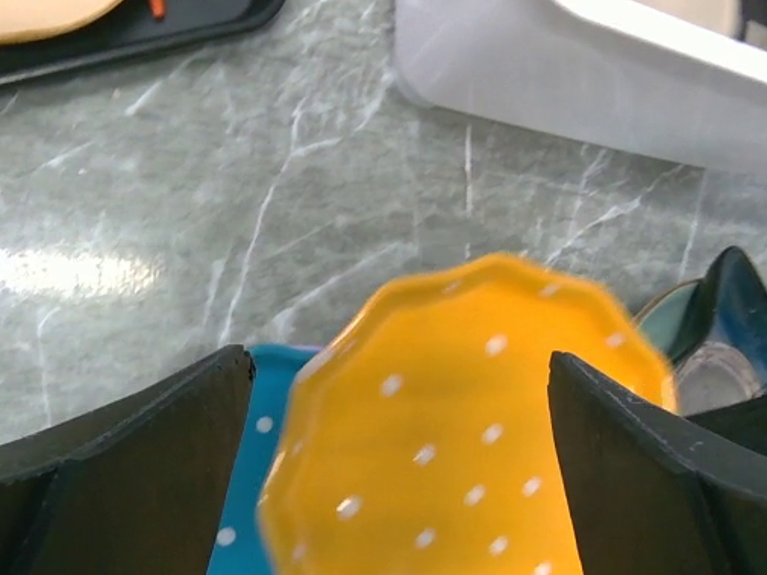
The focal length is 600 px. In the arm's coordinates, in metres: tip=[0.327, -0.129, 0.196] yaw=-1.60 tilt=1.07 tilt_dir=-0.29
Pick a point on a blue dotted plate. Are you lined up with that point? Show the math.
Blue dotted plate: at (240, 569)
Spot straight below the gripper: (303, 364)
Error right in the picture ≈ -0.011 m
Error up in the picture ≈ -0.095 m
Picture right, in the arm's axes = (cos(yaw), sin(yaw)) = (cos(-1.60), sin(-1.60)) = (-0.029, -1.000)
Picture up, in the arm's axes = (-sin(yaw), cos(yaw)) = (1.000, -0.029)
Move = error right × picture right + error up × picture up = -0.011 × (-0.029, -1.000) + (-0.095) × (1.000, -0.029) = (-0.095, 0.014) m
Target = tip + move = (0.327, -0.129) + (-0.095, 0.014) = (0.232, -0.115) m
Distance to move = √((-0.095)² + 0.014²) = 0.096 m
Lined up (within 0.02 m)? 0.096 ≥ 0.02, so no
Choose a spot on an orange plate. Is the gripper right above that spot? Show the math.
Orange plate: at (455, 471)
Spot straight below the gripper: (303, 364)
Error right in the picture ≈ 0.069 m
Error up in the picture ≈ -0.046 m
Picture right, in the arm's axes = (cos(yaw), sin(yaw)) = (cos(-1.60), sin(-1.60)) = (-0.029, -1.000)
Picture up, in the arm's axes = (-sin(yaw), cos(yaw)) = (1.000, -0.029)
Move = error right × picture right + error up × picture up = 0.069 × (-0.029, -1.000) + (-0.046) × (1.000, -0.029) = (-0.048, -0.068) m
Target = tip + move = (0.327, -0.129) + (-0.048, -0.068) = (0.279, -0.197) m
Distance to move = √((-0.048)² + (-0.068)²) = 0.083 m
Lined up (within 0.02 m)? 0.083 ≥ 0.02, so no
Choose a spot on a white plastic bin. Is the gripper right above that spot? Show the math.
White plastic bin: at (622, 91)
Spot straight below the gripper: (303, 364)
Error right in the picture ≈ 0.144 m
Error up in the picture ≈ 0.133 m
Picture right, in the arm's axes = (cos(yaw), sin(yaw)) = (cos(-1.60), sin(-1.60)) = (-0.029, -1.000)
Picture up, in the arm's axes = (-sin(yaw), cos(yaw)) = (1.000, -0.029)
Move = error right × picture right + error up × picture up = 0.144 × (-0.029, -1.000) + 0.133 × (1.000, -0.029) = (0.129, -0.148) m
Target = tip + move = (0.327, -0.129) + (0.129, -0.148) = (0.456, -0.277) m
Distance to move = √(0.129² + (-0.148)²) = 0.196 m
Lined up (within 0.02 m)? 0.196 ≥ 0.02, so no
